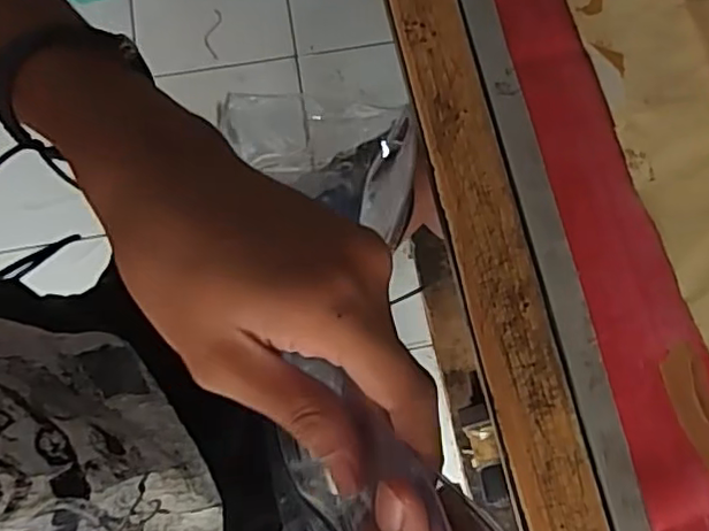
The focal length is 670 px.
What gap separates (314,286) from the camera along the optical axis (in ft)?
0.638

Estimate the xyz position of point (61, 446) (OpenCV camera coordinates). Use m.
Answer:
(-0.121, 0.076, 0.311)

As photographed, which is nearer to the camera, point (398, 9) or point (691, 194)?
point (691, 194)

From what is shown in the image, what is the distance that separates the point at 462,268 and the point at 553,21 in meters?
0.132

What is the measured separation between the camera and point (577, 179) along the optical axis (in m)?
0.301

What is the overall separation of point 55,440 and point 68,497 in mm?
24

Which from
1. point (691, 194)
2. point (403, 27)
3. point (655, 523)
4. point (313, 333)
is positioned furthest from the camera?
point (403, 27)

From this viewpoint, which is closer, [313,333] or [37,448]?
[313,333]

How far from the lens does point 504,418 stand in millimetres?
282

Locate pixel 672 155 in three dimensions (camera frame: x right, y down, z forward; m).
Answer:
(0.148, -0.051, 0.293)

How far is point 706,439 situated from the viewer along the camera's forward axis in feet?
0.864

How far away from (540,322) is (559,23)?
148 mm

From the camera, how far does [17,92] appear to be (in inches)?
10.34

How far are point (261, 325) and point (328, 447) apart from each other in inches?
1.83

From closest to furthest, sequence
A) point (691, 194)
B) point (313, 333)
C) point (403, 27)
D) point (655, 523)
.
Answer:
1. point (313, 333)
2. point (655, 523)
3. point (691, 194)
4. point (403, 27)

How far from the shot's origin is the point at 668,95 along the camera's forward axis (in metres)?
0.300

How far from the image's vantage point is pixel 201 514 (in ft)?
1.268

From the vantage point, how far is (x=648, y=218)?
11.30 inches

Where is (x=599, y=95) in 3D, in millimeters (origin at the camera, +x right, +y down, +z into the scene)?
(117, -81, 305)

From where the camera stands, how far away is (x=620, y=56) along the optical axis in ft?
1.000

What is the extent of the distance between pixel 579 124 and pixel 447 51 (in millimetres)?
75

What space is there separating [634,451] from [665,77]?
0.175 metres

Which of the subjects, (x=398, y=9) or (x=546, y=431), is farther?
(x=398, y=9)
